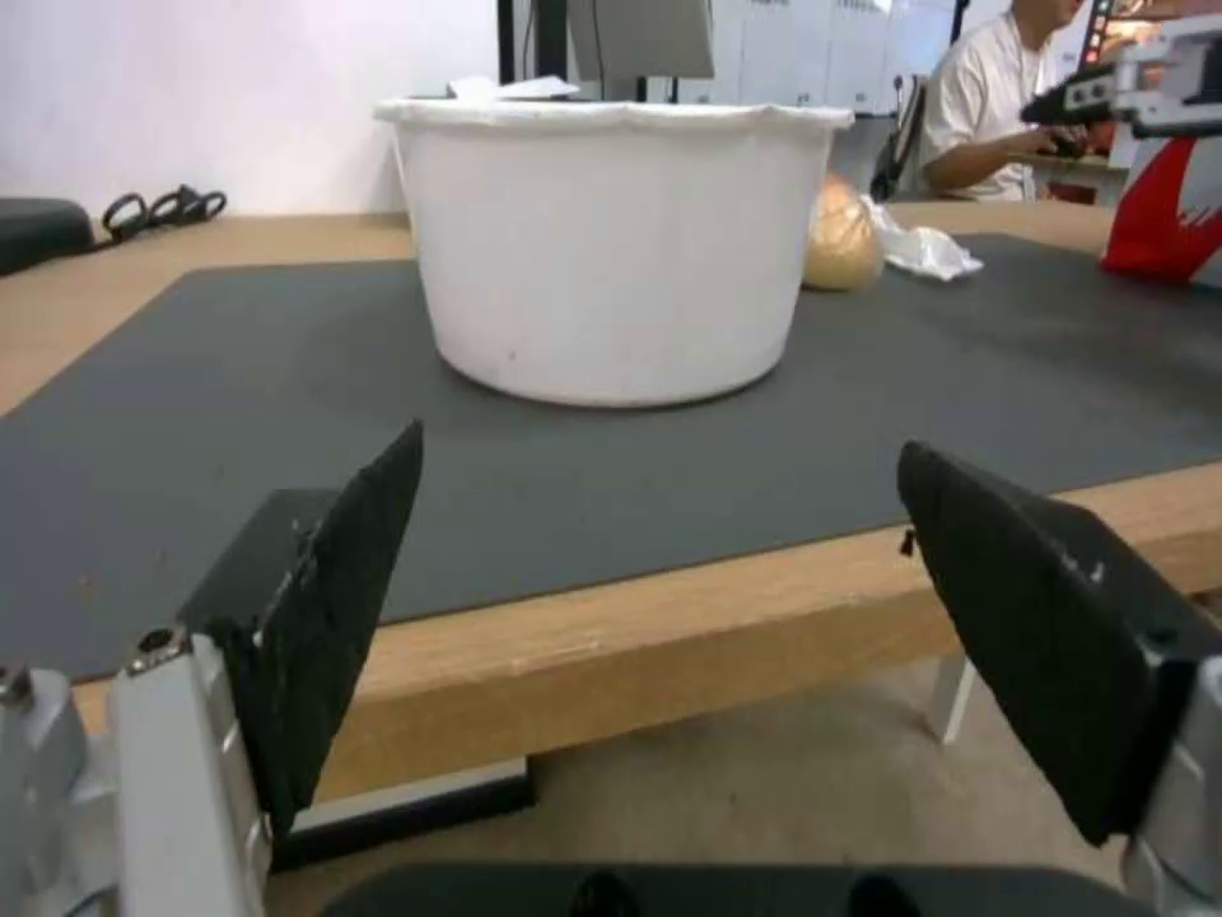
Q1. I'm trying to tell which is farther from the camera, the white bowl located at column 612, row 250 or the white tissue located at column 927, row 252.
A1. white tissue

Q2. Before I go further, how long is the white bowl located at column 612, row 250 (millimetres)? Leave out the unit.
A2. 178

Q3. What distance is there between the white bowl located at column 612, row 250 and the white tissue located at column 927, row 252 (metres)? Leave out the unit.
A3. 0.386

